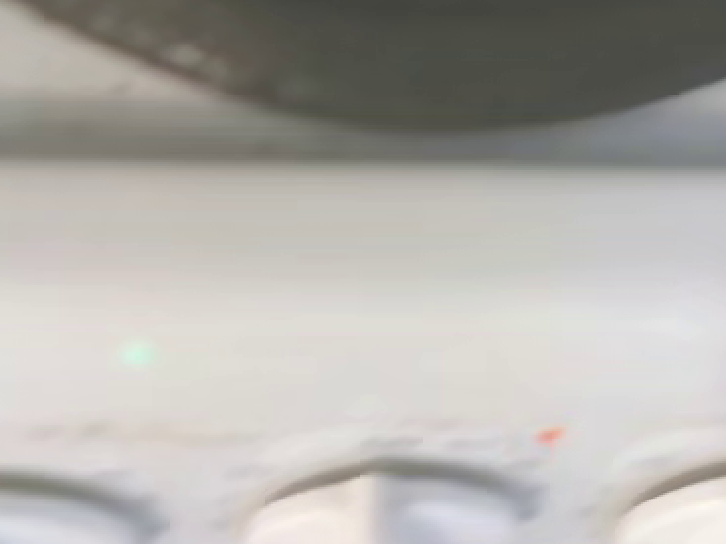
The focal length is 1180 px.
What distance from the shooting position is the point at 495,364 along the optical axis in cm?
17.4

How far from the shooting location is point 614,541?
234mm

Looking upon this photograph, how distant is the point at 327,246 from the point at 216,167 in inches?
0.73

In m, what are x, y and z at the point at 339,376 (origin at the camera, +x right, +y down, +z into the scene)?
(-0.004, 0.015, 0.174)

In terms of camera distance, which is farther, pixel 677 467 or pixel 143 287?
pixel 677 467

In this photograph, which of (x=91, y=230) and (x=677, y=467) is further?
(x=677, y=467)

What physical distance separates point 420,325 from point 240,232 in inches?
1.11

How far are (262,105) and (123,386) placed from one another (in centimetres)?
4.5

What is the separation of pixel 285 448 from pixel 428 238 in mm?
47

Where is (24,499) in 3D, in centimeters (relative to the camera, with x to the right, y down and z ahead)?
(-5.5, 3.7, 19.7)

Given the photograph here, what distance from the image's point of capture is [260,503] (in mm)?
209

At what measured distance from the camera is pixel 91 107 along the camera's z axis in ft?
0.566

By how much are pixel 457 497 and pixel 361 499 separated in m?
0.018

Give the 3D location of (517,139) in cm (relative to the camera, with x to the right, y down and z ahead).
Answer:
(2.3, -1.9, 17.3)

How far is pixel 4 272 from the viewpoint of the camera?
0.160 m

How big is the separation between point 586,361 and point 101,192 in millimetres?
73

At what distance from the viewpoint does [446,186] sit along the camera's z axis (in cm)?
16.7

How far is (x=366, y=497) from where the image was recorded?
0.193 m

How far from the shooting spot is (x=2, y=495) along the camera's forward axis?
19.6 centimetres

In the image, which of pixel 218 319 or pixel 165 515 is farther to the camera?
pixel 165 515

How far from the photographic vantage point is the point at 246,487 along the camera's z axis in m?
0.203
